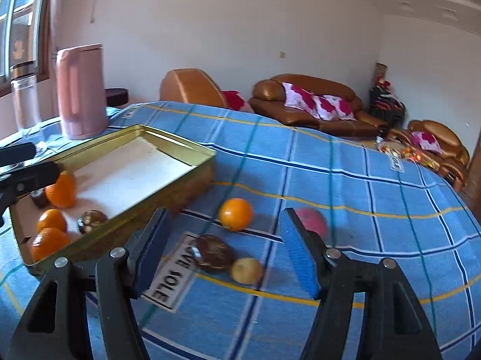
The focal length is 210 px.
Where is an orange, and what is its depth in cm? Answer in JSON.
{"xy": [235, 215], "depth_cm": 22.1}
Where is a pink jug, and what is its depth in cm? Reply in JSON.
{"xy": [80, 73], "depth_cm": 35.0}
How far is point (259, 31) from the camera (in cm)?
232.8
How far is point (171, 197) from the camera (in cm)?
22.8
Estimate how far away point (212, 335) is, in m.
0.118
